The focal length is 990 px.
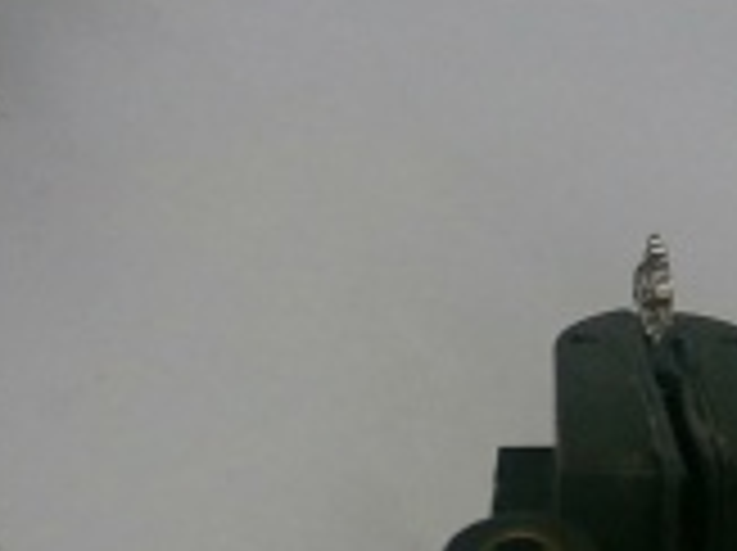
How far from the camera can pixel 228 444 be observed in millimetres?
219

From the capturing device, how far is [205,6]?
0.311 metres

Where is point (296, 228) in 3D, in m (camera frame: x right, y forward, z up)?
(-0.016, 0.251, 0.011)

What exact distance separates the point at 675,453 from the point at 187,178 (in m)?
0.208

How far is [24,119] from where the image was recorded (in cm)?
29.6

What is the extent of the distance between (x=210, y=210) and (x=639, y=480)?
0.652 ft

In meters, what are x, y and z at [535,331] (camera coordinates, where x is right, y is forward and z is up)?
(0.038, 0.218, -0.013)

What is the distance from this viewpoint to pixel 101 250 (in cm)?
26.1

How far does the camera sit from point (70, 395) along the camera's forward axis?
0.775 ft

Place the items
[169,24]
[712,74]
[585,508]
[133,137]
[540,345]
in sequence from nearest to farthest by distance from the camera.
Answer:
[585,508], [540,345], [712,74], [133,137], [169,24]

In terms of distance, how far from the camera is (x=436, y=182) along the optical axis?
0.821 ft

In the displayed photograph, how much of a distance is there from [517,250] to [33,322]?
0.115m

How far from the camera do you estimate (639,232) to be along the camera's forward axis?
0.228 metres

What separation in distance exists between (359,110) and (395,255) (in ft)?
0.170

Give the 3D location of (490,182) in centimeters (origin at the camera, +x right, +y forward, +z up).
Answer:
(3.1, 24.7, 2.3)

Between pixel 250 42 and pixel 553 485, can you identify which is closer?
pixel 553 485

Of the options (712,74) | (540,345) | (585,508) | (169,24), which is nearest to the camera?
(585,508)

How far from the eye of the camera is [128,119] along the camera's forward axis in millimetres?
288

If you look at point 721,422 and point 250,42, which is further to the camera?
point 250,42

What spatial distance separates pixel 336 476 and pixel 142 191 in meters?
0.101

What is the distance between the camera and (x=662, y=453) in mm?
77

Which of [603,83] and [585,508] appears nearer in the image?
[585,508]

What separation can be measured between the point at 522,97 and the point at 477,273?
5.8 cm
